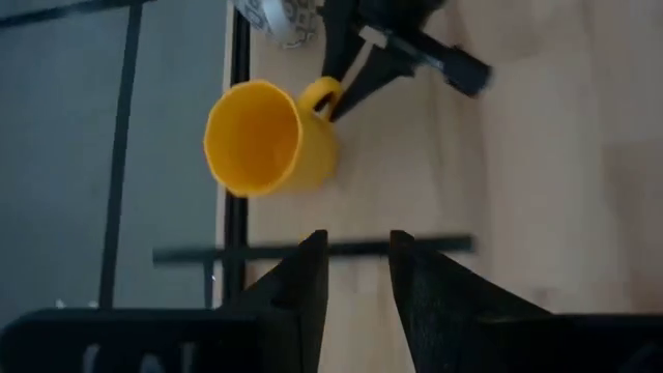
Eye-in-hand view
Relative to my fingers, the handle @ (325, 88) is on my left.
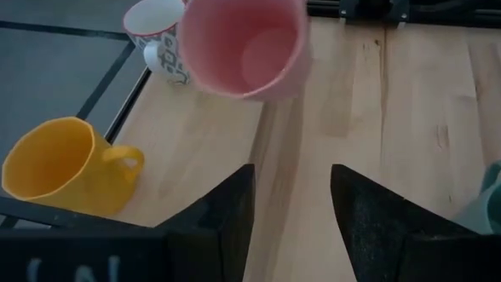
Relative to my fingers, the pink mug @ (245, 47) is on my left.
